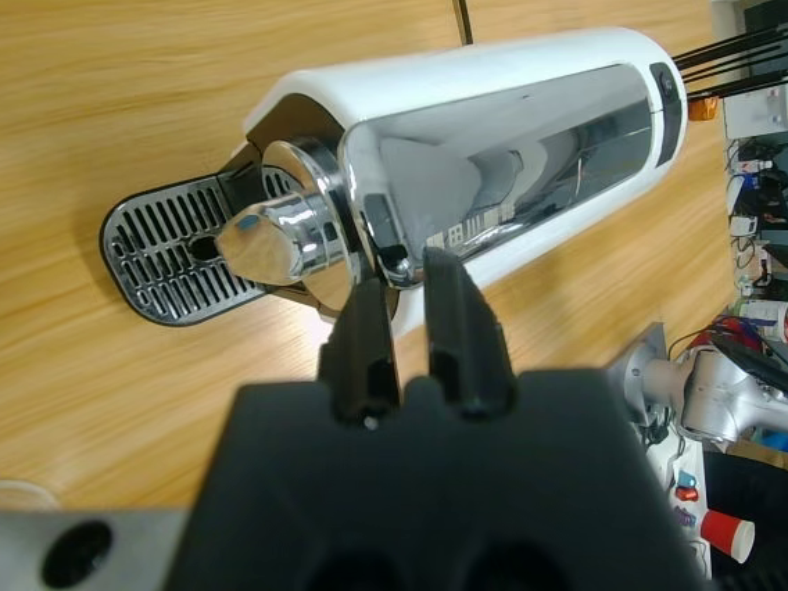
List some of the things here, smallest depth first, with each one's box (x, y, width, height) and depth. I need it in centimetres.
white coffee machine: [101, 28, 586, 305]; 14.9 cm
orange object: [674, 487, 25, 14]; 74.4 cm

